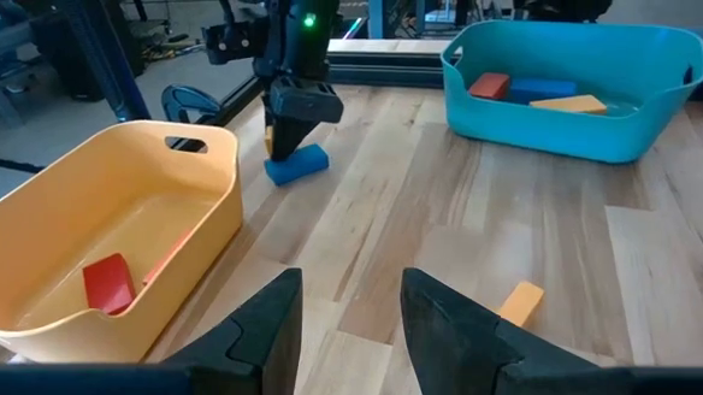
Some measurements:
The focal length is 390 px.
**Question:** how far sideways is the red block seen at 110,290 from the tool tip
**Answer:** Should be 165 millimeters left.

**Question:** Distance of the orange tray seen at 131,196 from the gripper fingertips?
**Answer:** About 327 millimeters from the orange tray seen at 131,196.

**Question:** What's the left-right separation from the fingertips to the small orange block seen at 525,299?
**Answer:** That's 108 millimeters right.

**Question:** To aim straight at the red block seen at 110,290, how far up or down in the gripper's frame should the gripper travel?
**Answer:** Target offset 91 millimeters down.

